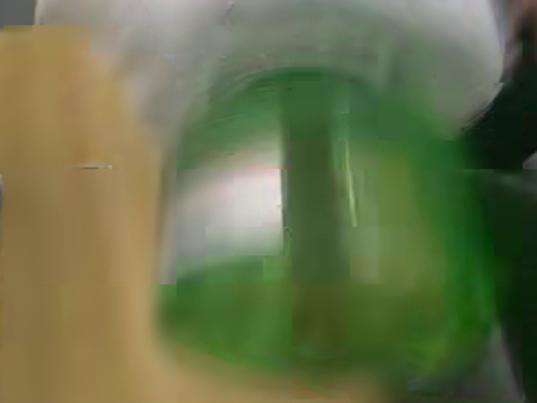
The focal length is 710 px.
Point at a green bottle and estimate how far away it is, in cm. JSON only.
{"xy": [327, 252], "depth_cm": 7.6}
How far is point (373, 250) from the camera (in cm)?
7.6
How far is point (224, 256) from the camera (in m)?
0.08
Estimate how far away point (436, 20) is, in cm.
8.2
